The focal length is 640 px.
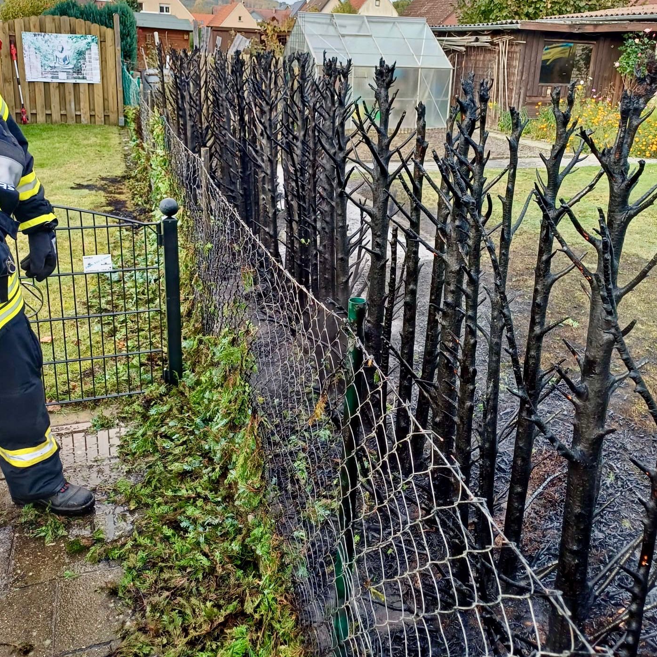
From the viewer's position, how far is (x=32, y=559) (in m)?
3.05

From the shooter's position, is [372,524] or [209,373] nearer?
[372,524]

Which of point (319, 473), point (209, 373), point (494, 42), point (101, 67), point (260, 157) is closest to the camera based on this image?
point (319, 473)

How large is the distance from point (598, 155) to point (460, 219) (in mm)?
718

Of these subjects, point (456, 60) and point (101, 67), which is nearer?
point (101, 67)

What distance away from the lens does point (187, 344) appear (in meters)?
4.81

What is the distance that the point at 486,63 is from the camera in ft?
71.0

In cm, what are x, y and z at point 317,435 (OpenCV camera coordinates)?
(-5, 45, 266)

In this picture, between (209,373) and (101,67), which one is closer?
(209,373)

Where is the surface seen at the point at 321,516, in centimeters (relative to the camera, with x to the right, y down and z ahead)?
(-3, 69, 234)

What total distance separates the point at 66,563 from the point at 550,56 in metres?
22.4

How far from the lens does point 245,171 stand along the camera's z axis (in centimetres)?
587

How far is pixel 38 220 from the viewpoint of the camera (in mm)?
3404

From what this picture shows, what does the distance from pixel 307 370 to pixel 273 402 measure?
311 millimetres

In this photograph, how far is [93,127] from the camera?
1632cm

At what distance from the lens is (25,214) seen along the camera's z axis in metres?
3.37

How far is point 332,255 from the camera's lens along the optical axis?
392 centimetres

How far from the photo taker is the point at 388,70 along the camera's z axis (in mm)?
2799

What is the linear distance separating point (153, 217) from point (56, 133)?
9035 millimetres

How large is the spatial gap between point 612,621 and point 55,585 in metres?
2.34

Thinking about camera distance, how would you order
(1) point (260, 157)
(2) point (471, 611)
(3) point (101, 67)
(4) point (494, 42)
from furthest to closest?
(4) point (494, 42), (3) point (101, 67), (1) point (260, 157), (2) point (471, 611)

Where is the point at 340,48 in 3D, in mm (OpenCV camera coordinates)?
(309, -7281, 16611)

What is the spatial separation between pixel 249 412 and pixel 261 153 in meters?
2.84
